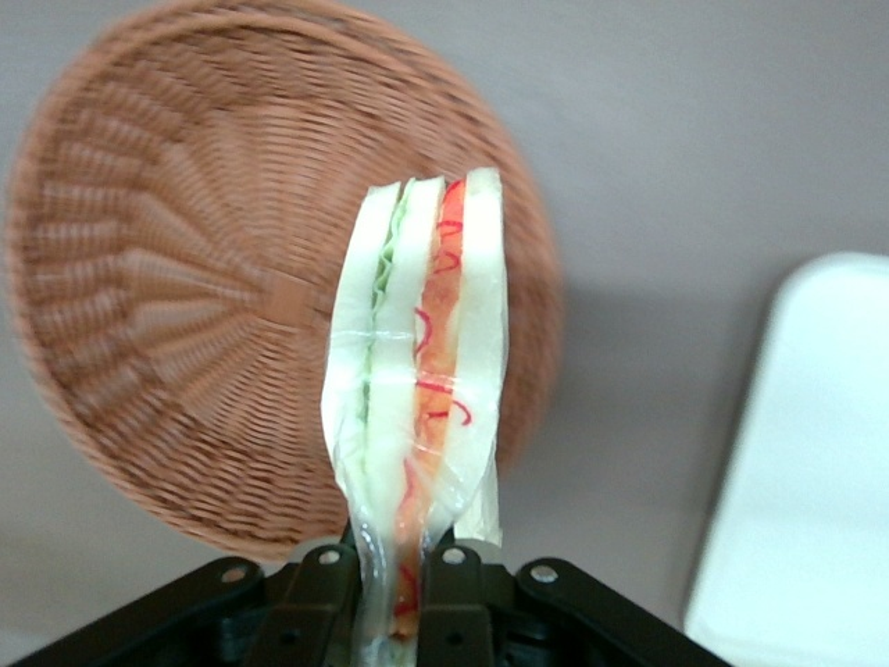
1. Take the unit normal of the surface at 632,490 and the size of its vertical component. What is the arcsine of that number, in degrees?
90 deg
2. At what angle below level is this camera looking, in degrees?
75 deg
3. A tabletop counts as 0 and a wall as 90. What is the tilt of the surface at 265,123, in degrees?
6 deg
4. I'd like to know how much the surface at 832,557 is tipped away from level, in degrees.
0 deg
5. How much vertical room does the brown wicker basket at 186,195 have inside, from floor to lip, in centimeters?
4.8 centimetres
